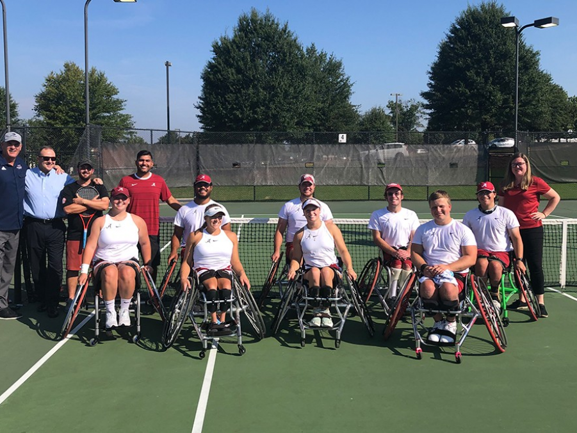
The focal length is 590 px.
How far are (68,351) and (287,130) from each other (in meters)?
32.4

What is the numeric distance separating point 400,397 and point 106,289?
2.75 metres

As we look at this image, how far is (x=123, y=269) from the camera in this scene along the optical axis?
5.38 meters

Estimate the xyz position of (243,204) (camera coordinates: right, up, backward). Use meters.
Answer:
(-1.59, 0.41, -20.55)

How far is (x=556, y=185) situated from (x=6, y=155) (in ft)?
75.2

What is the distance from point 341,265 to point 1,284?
11.7ft

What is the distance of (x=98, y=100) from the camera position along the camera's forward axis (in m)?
49.3

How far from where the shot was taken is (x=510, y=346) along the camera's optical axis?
5331mm

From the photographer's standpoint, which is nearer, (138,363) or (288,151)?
(138,363)

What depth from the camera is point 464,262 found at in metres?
5.23

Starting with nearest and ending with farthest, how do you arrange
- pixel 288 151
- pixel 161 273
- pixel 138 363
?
1. pixel 138 363
2. pixel 161 273
3. pixel 288 151

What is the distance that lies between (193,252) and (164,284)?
106cm

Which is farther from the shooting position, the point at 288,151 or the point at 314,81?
the point at 314,81

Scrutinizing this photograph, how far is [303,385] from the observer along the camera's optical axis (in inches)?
173

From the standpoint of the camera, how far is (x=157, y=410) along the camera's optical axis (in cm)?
392

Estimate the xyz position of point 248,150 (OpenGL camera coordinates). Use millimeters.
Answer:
(-1449, 2416, -21502)

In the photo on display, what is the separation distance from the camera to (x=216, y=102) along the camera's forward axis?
36.8m

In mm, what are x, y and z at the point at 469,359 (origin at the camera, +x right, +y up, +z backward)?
(1511, -1193, -4984)

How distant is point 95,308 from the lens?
535 centimetres

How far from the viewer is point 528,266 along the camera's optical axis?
634 centimetres

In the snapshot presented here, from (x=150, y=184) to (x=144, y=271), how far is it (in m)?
1.20

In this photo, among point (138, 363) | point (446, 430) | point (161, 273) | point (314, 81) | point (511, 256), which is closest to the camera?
point (446, 430)
